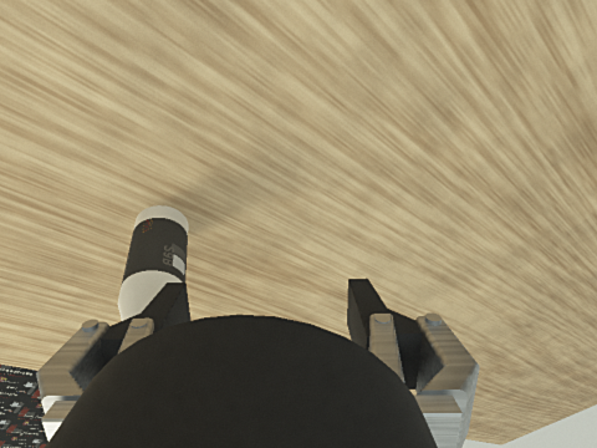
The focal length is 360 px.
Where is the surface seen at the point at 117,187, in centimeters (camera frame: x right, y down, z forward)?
(-13.7, -2.8, 26.5)

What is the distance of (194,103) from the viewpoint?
236mm

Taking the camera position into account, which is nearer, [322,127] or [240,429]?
[240,429]

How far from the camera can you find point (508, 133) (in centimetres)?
30.5

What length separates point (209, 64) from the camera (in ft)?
0.729

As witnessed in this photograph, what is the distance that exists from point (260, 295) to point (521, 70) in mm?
301

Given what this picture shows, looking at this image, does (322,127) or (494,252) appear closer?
(322,127)

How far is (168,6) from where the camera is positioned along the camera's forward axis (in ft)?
0.650

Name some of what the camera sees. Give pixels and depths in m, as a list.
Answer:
- bottle [153, 258]: 0.241 m

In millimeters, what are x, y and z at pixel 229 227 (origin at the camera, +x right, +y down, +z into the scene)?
(-61, 3, 313)

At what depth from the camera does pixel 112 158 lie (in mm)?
250

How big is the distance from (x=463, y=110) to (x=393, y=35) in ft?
0.288

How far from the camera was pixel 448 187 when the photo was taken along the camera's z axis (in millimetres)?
333

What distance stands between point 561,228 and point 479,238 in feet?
0.324

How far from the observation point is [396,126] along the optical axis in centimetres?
27.9

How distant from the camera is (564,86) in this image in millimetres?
286

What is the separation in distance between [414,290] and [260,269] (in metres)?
0.196
